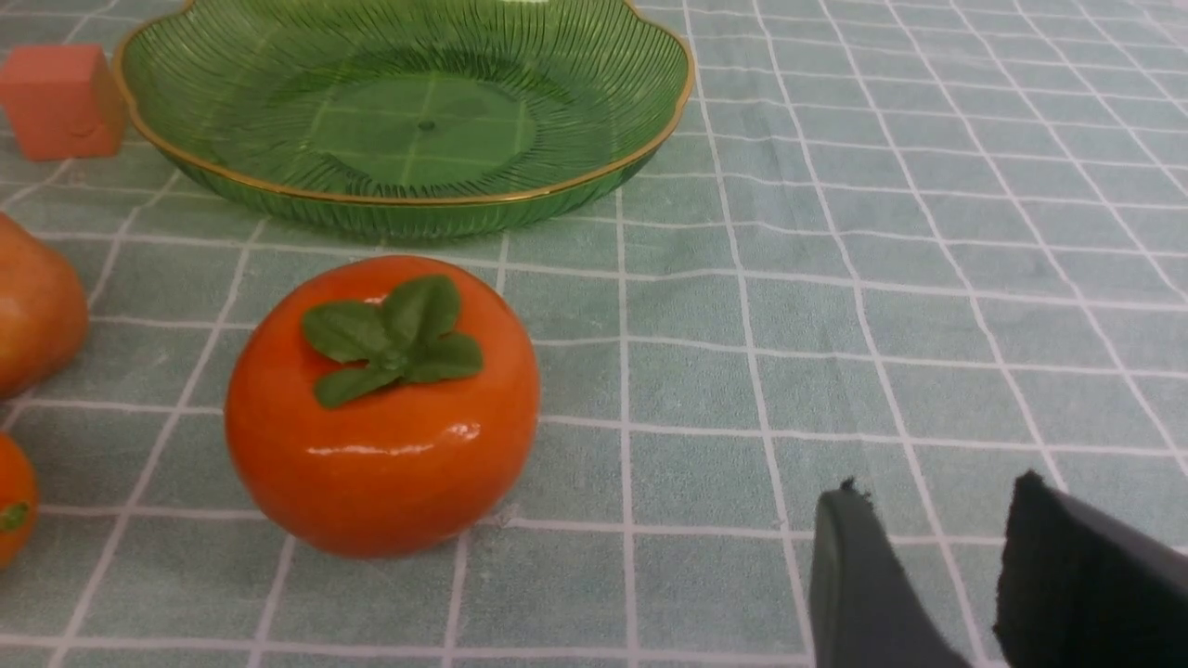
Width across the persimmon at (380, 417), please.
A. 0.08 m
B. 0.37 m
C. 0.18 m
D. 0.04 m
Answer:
A. 0.08 m
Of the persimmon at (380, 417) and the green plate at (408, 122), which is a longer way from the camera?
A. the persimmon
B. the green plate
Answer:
B. the green plate
